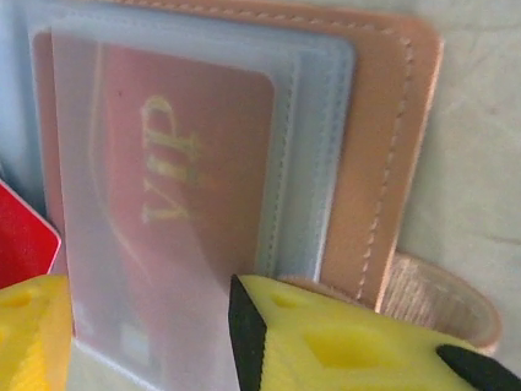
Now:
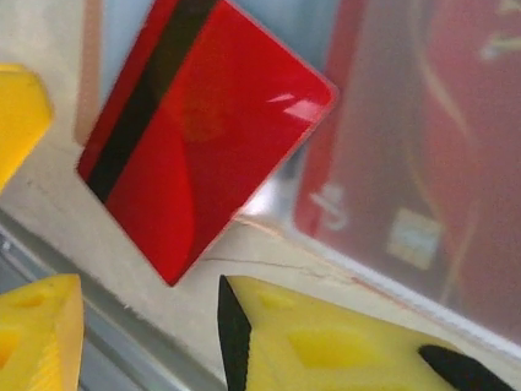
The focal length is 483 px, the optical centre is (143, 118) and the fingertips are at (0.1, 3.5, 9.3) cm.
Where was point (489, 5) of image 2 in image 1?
[137, 183]
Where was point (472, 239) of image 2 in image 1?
[166, 347]
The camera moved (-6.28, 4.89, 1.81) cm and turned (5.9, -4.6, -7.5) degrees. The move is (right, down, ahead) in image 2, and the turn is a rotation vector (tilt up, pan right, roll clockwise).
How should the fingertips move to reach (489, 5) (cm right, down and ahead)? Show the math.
Same point in image 1: (137, 183)
Lens distortion: small
Corrected for the turn = (137, 183) rotated by (-5.9, 4.6, 7.5) degrees = (164, 236)
Shift in x = 164 - 489 = -325 px
Pixels from centre = 164 - 143 = 21 px
Depth = (focal length * move right - pixels from centre * move ahead) / shift = (483 * (-6.28) - 21 * 1.81) / (-325) = (-3033.24 - 38.01) / (-325) = -3071.25 / (-325) = 9.4 cm
Right of the camera = (x - centre x) * depth / focal length = (489 - 143) * 9.4 / 483 = 6.7 cm
Down from the camera = (y - centre y) * depth / focal length = (5 - 118) * 9.4 / 483 = -2.2 cm
From the fingertips = (right, down, depth) - fingertips = (6.7, -2.2, 9.4) - (0.1, 3.5, 9.3) = (6.6, -5.7, 0.1) cm
If I closed now, would that point be between the fingertips? no
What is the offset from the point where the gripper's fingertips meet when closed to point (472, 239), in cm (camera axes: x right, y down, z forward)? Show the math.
Same point in image 1: (166, 347)
Lens distortion: small
Corrected for the turn = (166, 347) rotated by (-5.9, 4.6, 7.5) degrees = (172, 416)
Shift in x = 172 - 472 = -300 px
Pixels from centre = 172 - 143 = 29 px
Depth = (focal length * move right - pixels from centre * move ahead) / shift = (483 * (-6.28) - 29 * 1.81) / (-300) = (-3033.24 - 52.49) / (-300) = -3085.73 / (-300) = 10.3 cm
Right of the camera = (x - centre x) * depth / focal length = (472 - 143) * 10.3 / 483 = 7.0 cm
Down from the camera = (y - centre y) * depth / focal length = (239 - 118) * 10.3 / 483 = 2.6 cm
From the fingertips = (right, down, depth) - fingertips = (7.0, 2.6, 10.3) - (0.1, 3.5, 9.3) = (6.9, -0.9, 1.0) cm
If I closed now, would that point be between the fingertips? no
